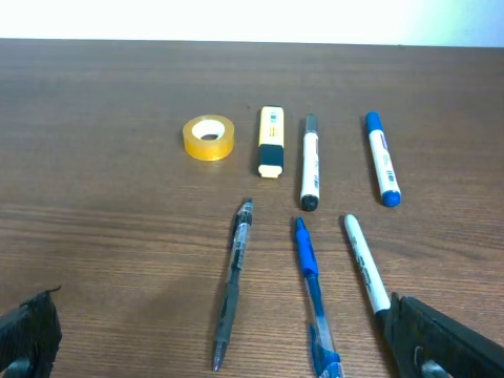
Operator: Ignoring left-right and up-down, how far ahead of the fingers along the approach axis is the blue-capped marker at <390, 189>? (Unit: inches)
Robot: 7.9
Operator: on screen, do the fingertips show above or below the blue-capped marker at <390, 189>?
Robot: Below.
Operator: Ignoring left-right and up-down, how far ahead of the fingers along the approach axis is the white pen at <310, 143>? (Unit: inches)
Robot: 10.2
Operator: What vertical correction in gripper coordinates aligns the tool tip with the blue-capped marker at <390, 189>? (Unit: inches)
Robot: 2.1 down
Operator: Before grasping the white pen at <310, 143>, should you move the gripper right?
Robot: Yes.
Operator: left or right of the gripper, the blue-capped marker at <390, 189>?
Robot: right
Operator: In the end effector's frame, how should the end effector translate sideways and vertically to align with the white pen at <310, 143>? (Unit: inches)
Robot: 3.2 right / 1.2 down
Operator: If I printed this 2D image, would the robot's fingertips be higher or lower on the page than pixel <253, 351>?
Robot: Higher.
